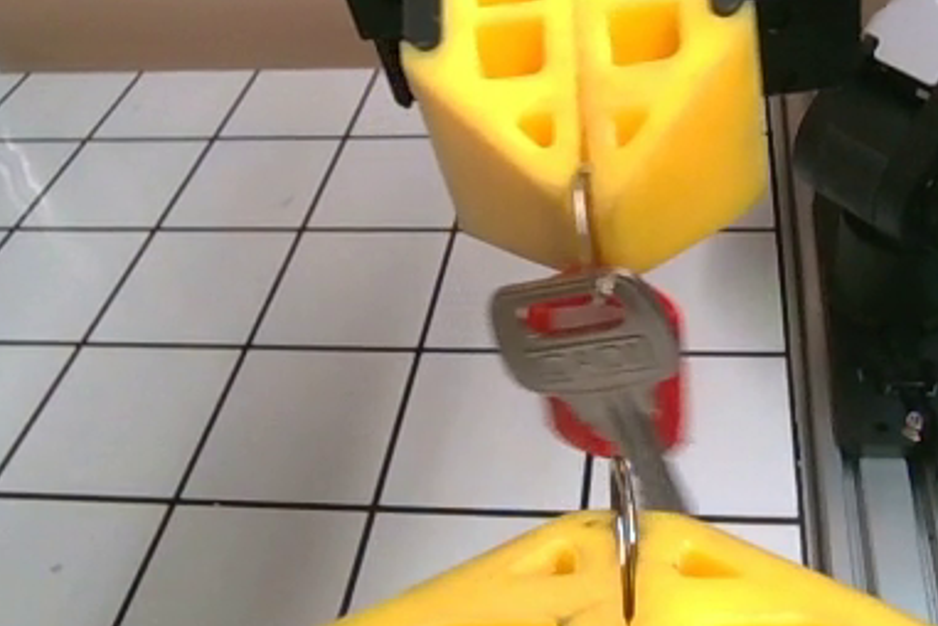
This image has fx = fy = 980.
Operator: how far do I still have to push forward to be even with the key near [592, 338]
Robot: 4.0cm.
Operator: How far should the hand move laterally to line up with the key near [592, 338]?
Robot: Left 0.3cm.
